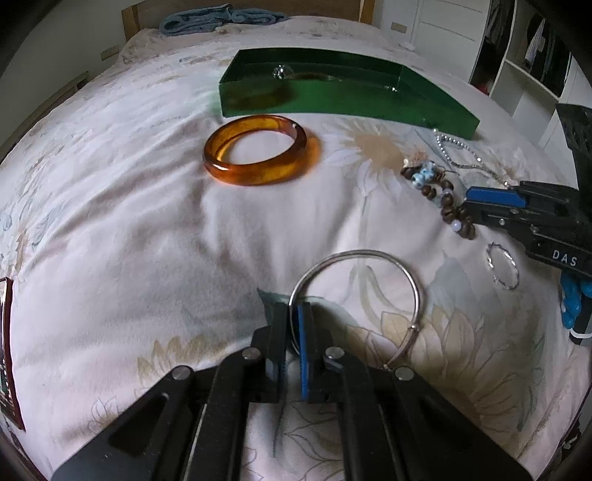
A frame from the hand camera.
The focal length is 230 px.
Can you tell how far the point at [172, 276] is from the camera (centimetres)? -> 10.1 cm.
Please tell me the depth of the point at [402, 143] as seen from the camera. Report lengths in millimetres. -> 164 mm.
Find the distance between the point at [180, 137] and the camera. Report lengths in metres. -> 0.155 m.
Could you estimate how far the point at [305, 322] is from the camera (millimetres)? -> 88 mm.
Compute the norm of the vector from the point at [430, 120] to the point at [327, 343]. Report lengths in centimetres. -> 24.8 cm.
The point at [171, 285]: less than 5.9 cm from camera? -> No.
